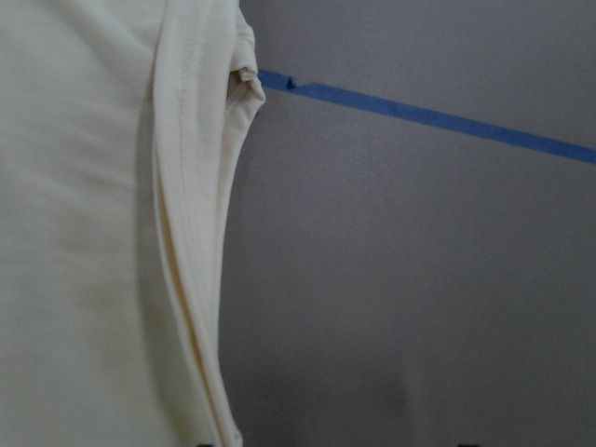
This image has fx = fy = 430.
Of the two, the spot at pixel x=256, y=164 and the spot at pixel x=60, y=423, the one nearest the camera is the spot at pixel x=60, y=423.
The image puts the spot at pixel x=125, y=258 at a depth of 16.6 centimetres.
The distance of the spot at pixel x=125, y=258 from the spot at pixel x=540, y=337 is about 19.1 centimetres.
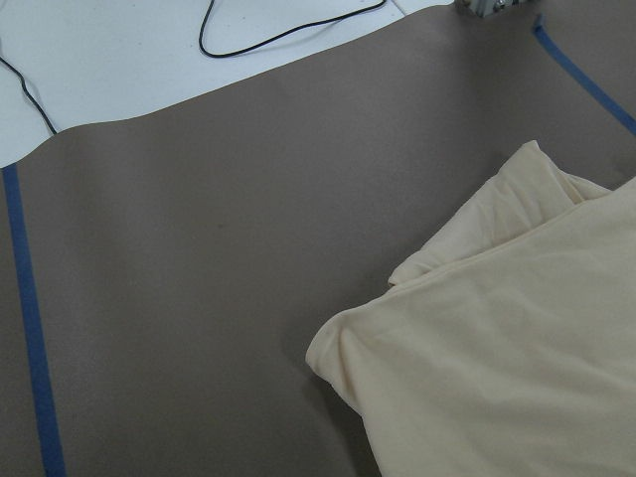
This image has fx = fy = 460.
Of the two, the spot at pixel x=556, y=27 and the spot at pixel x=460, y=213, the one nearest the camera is the spot at pixel x=460, y=213.
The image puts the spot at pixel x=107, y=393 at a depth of 24.4 centimetres.
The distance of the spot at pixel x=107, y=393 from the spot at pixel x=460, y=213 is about 22.5 centimetres.
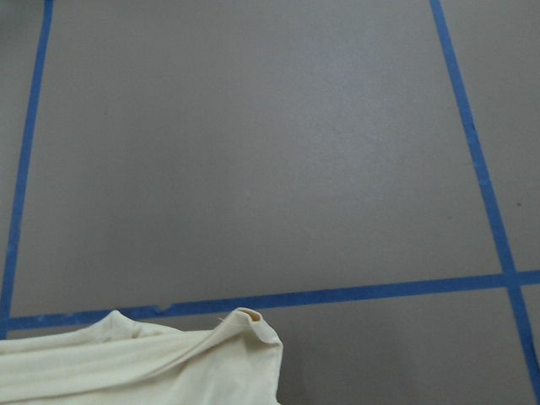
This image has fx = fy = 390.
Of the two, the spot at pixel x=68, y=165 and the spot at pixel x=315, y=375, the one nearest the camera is the spot at pixel x=315, y=375.
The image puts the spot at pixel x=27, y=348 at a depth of 28.9 centimetres.
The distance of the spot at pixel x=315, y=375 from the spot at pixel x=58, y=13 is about 44.0 centimetres.
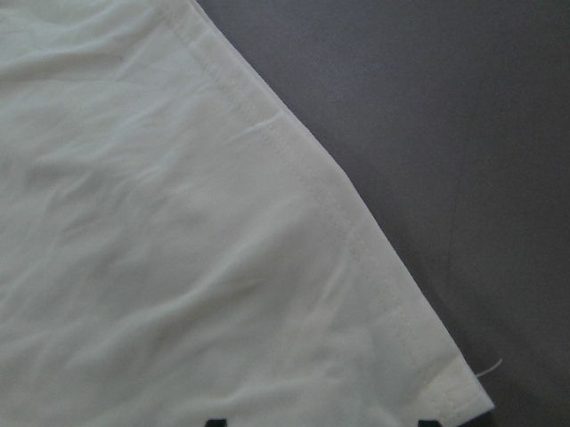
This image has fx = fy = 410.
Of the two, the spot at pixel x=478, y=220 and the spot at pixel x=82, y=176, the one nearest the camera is the spot at pixel x=478, y=220.
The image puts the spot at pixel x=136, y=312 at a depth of 20.2 centimetres.
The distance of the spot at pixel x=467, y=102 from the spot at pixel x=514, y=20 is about 5.3 centimetres.
